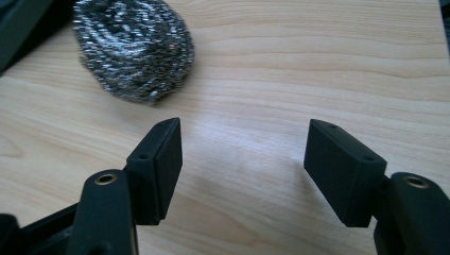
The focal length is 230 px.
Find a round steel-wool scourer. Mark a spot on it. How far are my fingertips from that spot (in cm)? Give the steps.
Where the fingertips would meet: at (242, 140), depth ≈ 11.2 cm
Round steel-wool scourer: at (133, 36), depth ≈ 11.1 cm
Forward = object depth − fingertip depth = 11.1 − 11.2 = -0.1 cm
Right of the fingertips ≈ -5.3 cm
Down from the fingertips ≈ -5.0 cm
Distance = √(forward² + right² + down²) = √((-0.1)² + (-5.3)² + (-5.0)²) = 7.3 cm
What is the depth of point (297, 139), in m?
0.121
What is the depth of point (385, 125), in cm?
11.9
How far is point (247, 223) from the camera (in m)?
0.104
